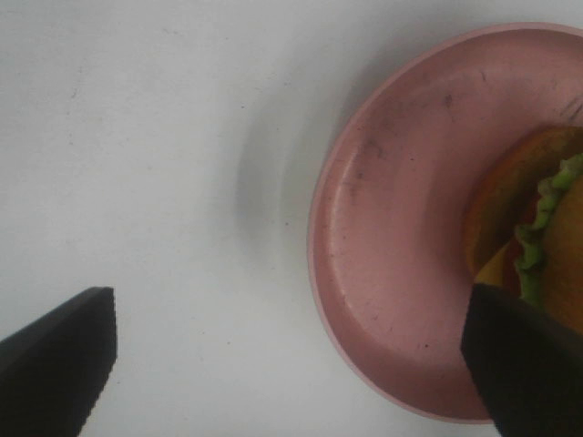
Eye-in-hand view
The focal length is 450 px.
Which one is farther, camera-wise: the burger seen at column 547, row 228 or pixel column 180, row 200? Answer: Pixel column 180, row 200.
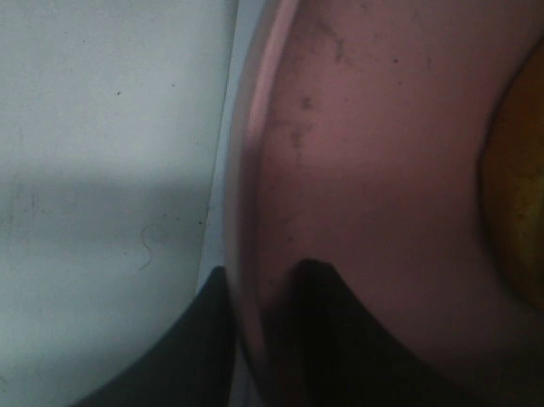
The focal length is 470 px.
Which one is farther, camera-wise: pixel column 114, row 332 or the bun seen at column 535, row 167? Answer: Pixel column 114, row 332.
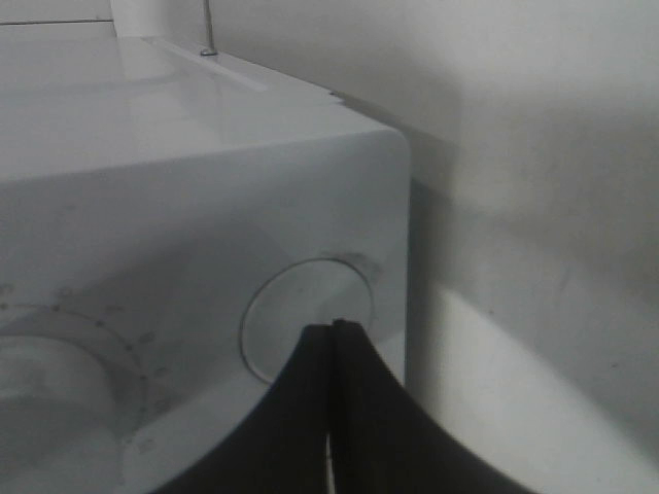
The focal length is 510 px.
Which one is farther, camera-wise: the round push button seen at column 297, row 310 or pixel column 47, row 175? Answer: The round push button seen at column 297, row 310.
